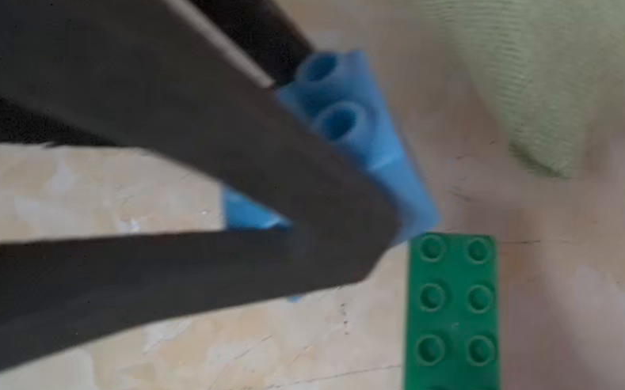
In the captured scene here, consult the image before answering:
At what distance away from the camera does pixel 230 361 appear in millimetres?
261

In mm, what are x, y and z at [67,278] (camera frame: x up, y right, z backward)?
(-10, -30, -82)

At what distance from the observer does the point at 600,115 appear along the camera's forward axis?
0.590 ft

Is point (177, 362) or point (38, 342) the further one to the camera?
point (177, 362)

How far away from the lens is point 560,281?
24.6 centimetres

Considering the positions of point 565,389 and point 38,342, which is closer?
point 38,342

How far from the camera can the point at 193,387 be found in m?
0.260

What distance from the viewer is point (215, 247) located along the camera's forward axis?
8.9 centimetres

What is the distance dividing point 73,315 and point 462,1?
0.171 metres

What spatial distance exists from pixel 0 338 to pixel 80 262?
1.2cm

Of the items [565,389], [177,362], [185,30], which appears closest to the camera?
[185,30]

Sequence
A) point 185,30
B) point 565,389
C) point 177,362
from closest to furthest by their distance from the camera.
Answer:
point 185,30, point 565,389, point 177,362

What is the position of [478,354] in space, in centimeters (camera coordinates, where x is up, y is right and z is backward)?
(-4.9, 5.4, -16.7)

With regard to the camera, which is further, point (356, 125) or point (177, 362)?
point (177, 362)

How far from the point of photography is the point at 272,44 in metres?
0.110

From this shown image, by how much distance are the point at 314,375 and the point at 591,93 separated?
0.546 feet

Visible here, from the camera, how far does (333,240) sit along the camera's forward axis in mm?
90

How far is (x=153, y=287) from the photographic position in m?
0.084

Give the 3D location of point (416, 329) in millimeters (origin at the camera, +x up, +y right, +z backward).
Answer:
(-42, 35, -174)

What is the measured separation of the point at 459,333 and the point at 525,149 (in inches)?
2.62

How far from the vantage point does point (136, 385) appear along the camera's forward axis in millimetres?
265

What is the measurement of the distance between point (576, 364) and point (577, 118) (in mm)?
119

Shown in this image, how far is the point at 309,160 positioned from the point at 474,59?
0.140 meters
